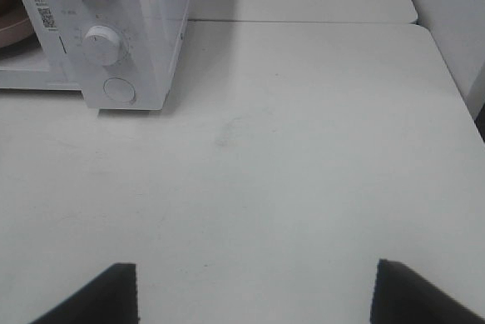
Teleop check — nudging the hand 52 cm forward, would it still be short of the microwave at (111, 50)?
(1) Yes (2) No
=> 2
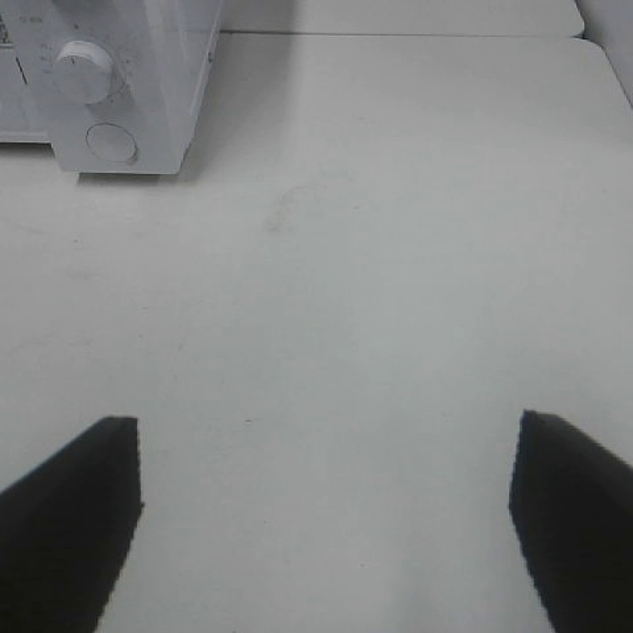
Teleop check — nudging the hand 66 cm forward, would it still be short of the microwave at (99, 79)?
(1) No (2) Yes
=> 1
